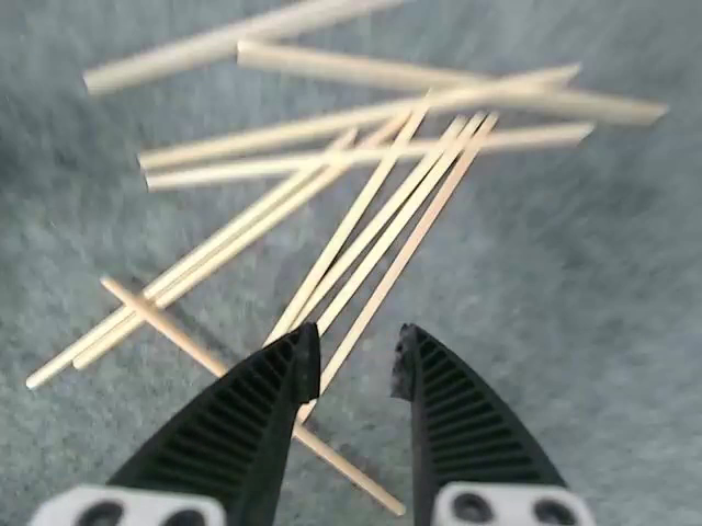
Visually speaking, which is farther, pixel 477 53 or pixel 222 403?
pixel 477 53

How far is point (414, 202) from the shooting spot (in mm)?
240

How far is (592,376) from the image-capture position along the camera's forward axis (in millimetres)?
271

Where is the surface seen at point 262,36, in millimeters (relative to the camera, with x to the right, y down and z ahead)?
(-44, -101, 220)

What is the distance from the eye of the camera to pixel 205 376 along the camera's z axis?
249 millimetres

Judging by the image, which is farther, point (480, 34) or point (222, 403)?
point (480, 34)

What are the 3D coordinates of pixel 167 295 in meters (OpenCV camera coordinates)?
(-0.093, 0.015, 0.238)

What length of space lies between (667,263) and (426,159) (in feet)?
0.46

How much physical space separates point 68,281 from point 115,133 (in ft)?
0.24

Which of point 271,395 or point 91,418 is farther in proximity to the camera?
point 91,418

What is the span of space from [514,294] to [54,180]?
0.23 meters

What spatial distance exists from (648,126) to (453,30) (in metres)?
0.11

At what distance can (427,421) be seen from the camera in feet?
0.31

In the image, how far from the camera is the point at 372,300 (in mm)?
248

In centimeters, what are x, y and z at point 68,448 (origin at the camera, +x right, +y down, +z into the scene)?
(-14.8, 9.3, 25.1)

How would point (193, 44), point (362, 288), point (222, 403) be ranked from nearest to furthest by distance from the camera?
point (222, 403)
point (193, 44)
point (362, 288)

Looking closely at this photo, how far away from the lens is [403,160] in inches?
9.33

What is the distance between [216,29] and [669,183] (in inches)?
9.11

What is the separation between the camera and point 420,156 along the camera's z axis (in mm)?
237

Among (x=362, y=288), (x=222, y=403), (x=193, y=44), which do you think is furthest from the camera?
(x=362, y=288)

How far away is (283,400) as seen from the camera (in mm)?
106

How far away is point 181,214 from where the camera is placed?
0.754 ft

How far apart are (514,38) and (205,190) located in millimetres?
161
